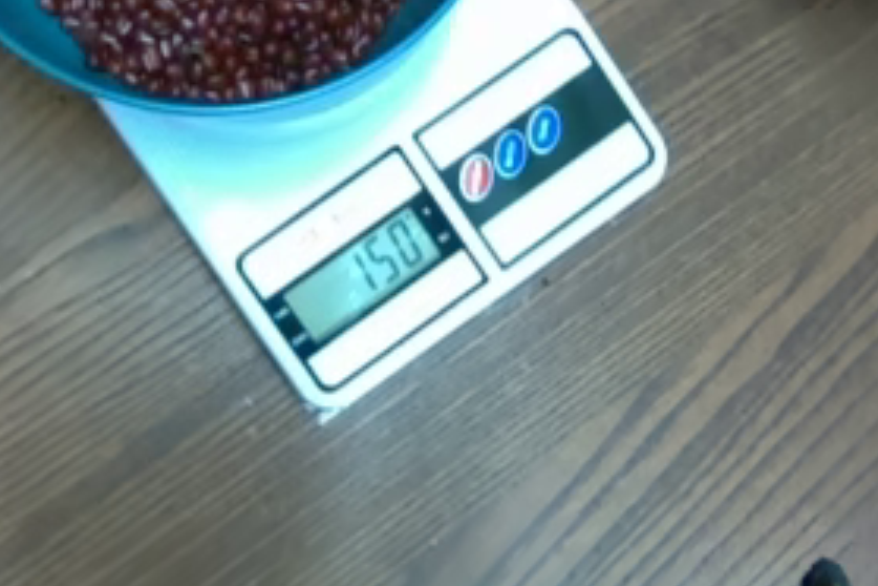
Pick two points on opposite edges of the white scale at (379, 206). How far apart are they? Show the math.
True span ≈ 15.3 cm
Edges: (213, 265), (579, 14)
Apparent span = √((579 - 213)² + (265 - 14)²) = 444 px
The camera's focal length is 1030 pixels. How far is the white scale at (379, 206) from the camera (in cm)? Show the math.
Distance = focal length · true span / apparent span = 1030 · 15.3 / 444 = 35.5 cm
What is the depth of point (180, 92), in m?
0.310
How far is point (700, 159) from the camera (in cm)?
37.2
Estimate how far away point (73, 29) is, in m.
0.316
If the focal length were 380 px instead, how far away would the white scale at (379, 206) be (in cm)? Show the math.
Distance = focal length · true span / apparent span = 380 · 15.3 / 444 = 13.1 cm
